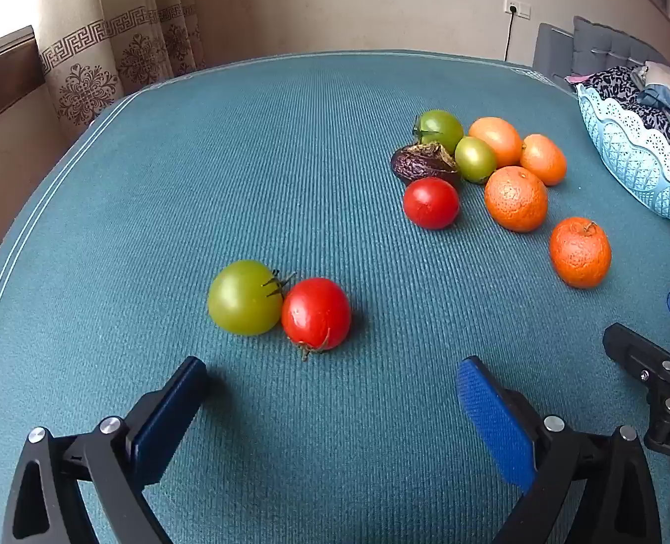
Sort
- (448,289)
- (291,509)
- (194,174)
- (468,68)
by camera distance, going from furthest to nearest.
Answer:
(468,68) → (194,174) → (448,289) → (291,509)

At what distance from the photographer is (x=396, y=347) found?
119mm

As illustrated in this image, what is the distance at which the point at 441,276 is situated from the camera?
0.455ft

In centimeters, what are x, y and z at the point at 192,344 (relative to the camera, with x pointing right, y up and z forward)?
(-6.1, -3.1, 11.8)

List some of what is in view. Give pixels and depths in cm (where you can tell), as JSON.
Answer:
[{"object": "green tomato", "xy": [244, 297], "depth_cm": 10.6}, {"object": "red tomato", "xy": [316, 313], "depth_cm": 10.7}, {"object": "basket", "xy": [651, 163]}, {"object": "dark shrivelled fruit", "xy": [425, 163], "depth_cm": 15.9}, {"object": "curtain", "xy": [100, 49]}, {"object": "teal tablecloth", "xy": [184, 148], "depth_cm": 21.5}]

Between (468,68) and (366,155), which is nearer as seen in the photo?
(366,155)

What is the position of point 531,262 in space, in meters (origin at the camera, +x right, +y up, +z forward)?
(0.108, 0.006, 0.143)

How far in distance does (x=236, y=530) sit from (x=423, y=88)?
0.393 m

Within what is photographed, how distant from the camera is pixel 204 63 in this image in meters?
1.074

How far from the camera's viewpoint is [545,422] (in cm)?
6.1

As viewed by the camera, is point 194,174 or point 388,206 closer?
point 388,206

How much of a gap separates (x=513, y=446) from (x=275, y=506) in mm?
79

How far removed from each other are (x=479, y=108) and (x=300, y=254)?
264 millimetres

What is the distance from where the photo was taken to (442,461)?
91 mm

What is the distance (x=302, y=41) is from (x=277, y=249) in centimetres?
139.9

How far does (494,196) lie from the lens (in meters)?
0.147

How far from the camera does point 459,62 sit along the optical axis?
0.391 m

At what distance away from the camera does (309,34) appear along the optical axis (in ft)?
3.498
